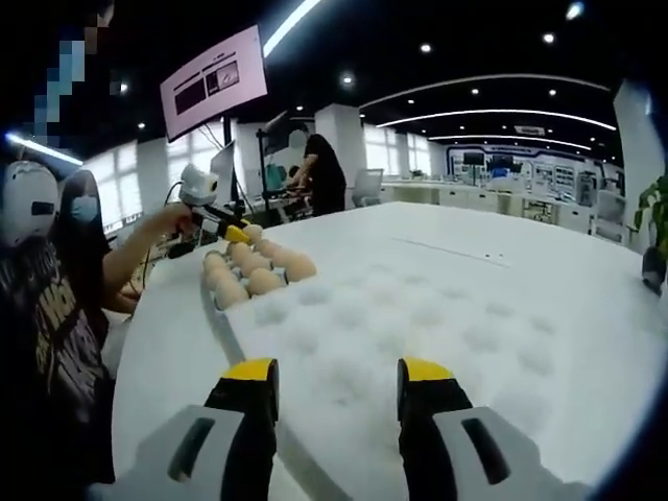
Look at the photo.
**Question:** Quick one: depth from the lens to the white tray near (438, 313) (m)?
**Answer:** About 0.187 metres

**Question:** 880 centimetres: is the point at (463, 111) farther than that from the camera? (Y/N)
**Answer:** N

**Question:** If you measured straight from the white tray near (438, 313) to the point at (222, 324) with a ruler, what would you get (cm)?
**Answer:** About 24.5 centimetres

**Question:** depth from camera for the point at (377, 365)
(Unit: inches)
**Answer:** About 5.5 inches

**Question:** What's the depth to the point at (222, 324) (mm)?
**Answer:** About 239 millimetres

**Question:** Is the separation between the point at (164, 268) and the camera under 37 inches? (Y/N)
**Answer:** Y

